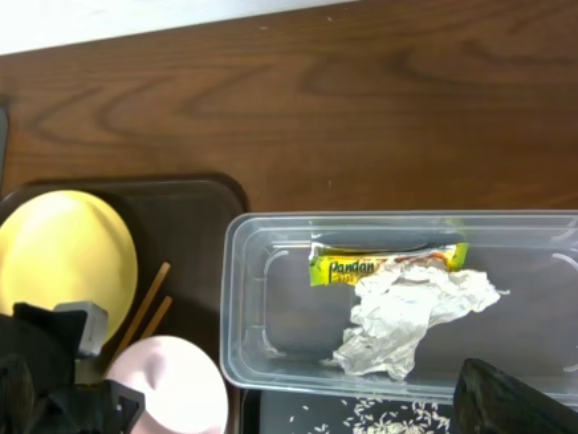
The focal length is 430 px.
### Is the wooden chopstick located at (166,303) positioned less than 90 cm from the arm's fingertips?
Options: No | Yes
Yes

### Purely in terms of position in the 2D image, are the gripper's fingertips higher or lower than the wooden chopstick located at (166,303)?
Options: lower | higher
lower

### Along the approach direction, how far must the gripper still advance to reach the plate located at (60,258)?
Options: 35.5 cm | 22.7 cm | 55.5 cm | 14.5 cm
35.5 cm

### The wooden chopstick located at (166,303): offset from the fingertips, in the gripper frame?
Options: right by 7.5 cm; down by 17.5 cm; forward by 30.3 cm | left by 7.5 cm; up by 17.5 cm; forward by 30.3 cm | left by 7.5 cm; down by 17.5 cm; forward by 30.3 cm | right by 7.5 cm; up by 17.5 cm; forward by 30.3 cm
left by 7.5 cm; down by 17.5 cm; forward by 30.3 cm

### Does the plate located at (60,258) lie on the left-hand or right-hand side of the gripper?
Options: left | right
left

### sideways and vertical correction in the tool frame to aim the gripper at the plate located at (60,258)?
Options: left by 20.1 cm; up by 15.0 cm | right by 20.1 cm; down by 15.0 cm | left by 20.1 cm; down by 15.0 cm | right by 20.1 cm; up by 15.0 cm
left by 20.1 cm; down by 15.0 cm

